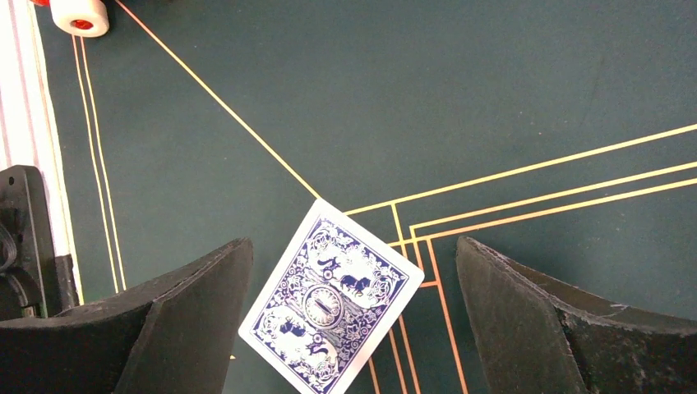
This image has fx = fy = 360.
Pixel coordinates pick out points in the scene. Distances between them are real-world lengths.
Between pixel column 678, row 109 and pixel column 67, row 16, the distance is 31cm.
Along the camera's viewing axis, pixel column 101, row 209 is 23cm out.
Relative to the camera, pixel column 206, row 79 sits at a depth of 20cm.
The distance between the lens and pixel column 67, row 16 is 21cm.
